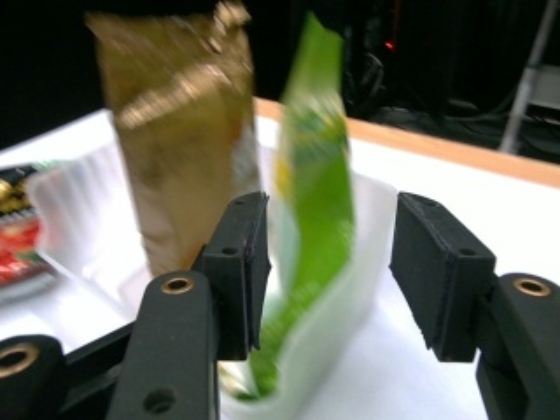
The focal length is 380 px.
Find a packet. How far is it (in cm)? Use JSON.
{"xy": [174, 58], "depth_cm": 17.5}
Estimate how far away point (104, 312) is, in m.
0.283
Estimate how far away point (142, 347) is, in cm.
5.6
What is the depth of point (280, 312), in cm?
15.8
